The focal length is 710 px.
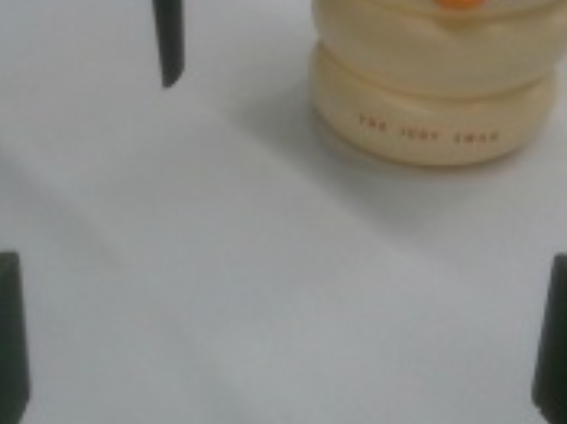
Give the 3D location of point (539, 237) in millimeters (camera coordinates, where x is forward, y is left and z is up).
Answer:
(264, -91, -10)

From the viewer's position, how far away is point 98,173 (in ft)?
0.934

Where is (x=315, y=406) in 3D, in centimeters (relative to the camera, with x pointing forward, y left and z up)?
(20.6, -0.9, -5.7)

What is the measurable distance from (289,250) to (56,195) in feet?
0.316

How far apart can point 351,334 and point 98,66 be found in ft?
0.652

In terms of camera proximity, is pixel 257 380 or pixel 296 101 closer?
pixel 257 380

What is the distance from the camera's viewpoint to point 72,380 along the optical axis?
0.687 feet

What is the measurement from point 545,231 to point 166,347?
0.473 feet

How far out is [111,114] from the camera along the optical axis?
315mm

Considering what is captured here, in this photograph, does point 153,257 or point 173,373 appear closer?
point 173,373

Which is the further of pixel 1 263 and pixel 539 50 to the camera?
pixel 539 50

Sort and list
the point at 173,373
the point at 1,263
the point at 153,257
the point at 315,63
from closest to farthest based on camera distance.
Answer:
the point at 1,263, the point at 173,373, the point at 153,257, the point at 315,63

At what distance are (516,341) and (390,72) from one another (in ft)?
0.341

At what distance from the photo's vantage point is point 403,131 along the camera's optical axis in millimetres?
274

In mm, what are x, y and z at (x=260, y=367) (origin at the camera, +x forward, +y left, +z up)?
(216, 7, -48)

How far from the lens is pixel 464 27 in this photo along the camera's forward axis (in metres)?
0.247

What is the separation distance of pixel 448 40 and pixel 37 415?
0.181m

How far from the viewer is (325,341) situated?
0.737 ft

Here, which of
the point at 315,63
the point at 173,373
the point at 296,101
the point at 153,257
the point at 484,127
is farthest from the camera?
the point at 296,101

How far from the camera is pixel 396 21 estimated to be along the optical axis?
253 mm

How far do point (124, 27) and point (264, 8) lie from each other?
0.254 feet

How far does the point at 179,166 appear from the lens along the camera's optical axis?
0.288 metres

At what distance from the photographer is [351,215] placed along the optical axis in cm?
27.0
